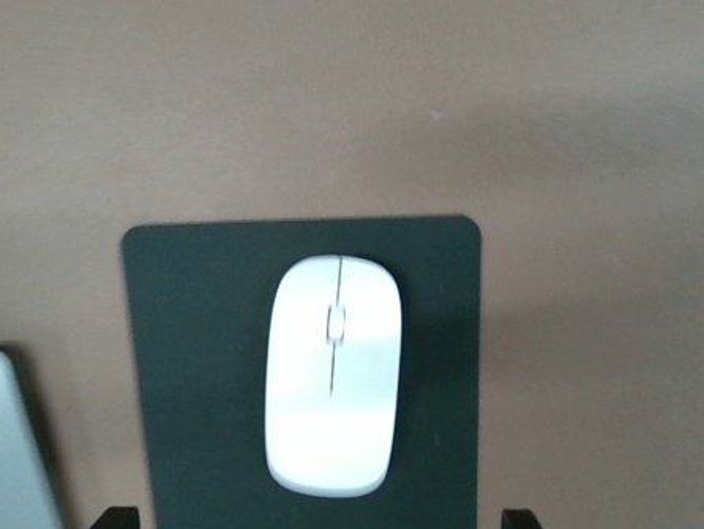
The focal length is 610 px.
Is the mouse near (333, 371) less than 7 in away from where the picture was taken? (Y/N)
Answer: N
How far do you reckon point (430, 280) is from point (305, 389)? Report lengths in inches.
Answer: 3 in
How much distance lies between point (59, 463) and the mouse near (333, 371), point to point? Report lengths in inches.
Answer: 6 in
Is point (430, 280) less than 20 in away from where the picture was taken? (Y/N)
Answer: Y
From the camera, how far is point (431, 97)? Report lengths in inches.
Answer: 10 in
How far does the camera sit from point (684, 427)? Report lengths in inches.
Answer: 11 in
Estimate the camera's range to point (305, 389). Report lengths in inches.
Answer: 11 in
